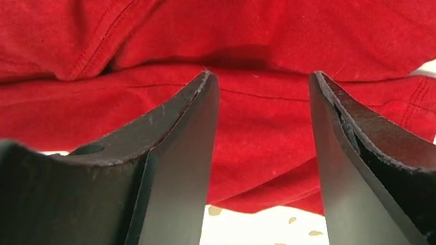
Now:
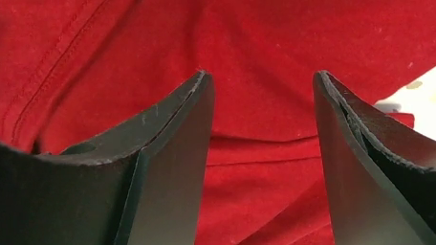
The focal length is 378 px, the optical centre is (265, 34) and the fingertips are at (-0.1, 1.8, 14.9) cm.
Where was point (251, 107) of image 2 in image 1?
[319, 45]
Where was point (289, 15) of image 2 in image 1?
out of view
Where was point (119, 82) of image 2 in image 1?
[209, 1]
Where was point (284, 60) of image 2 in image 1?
[354, 7]
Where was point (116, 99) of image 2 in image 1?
[201, 17]
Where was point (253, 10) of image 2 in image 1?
out of view
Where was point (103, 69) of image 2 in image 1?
out of view
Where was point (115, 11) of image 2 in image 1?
out of view
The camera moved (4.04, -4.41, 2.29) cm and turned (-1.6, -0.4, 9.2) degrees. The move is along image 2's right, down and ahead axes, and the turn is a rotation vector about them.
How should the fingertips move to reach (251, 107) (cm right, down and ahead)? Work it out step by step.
Same point in image 1: (319, 45)
Lens distortion: small
With the camera's turn undone = (319, 45) rotated by (1.6, 0.4, -9.2) degrees = (322, 25)
Disparity in y = 25 - 107 = -82 px
Pixels from centre = 25 - 34 = -9 px
Depth = (focal length · move down - pixels from centre · move ahead) / disparity = (378 · (-4.41) - (-9) · 2.29) / (-82) = (-1666.98 - (-20.61)) / (-82) = -1646.37 / (-82) = 20.1 cm
Right of the camera = (x - centre x) · depth / focal length = (251 - 265) · 20.1 / 378 = -0.7 cm
Down from the camera = (y - centre y) · depth / focal length = (107 - 34) · 20.1 / 378 = 3.9 cm
From the fingertips = (right, down, depth) - fingertips = (-0.7, 3.9, 20.1) - (-0.1, 1.8, 14.9) = (-0.6, 2.1, 5.2) cm
If I closed now, would that point be between the fingertips? no
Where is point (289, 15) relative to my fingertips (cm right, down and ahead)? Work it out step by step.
Same point in image 1: out of view, so can't triangulate
Estimated depth ≈ 18.2 cm
Right of the camera = (x - centre x) · depth / focal length = (289 - 265) · 18.2 / 378 = 1.2 cm
Down from the camera = (y - centre y) · depth / focal length = (15 - 34) · 18.2 / 378 = -0.9 cm
From the fingertips = (right, down, depth) - fingertips = (1.2, -0.9, 18.2) - (-0.1, 1.8, 14.9) = (1.3, -2.7, 3.3) cm
If I closed now, would that point be between the fingertips? no
